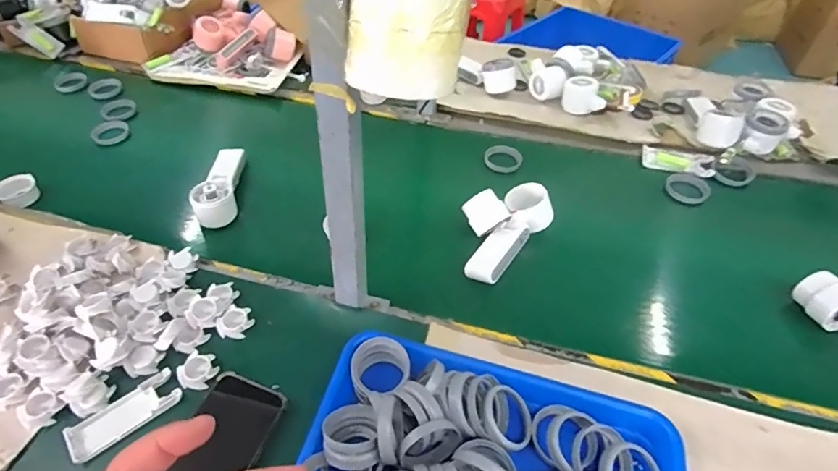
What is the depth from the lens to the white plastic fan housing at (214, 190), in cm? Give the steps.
Edge pixels: (222, 149), (210, 229)
True size parallel to the image plane: about 11.9 cm
Size in the image = sqrt((222 - 210)^2 + (229 - 149)^2) = 81 px
Focal length: about 490 px
Distance = focal length * true size / size in the image = 490 * 11.9 / 81 = 72.0 cm
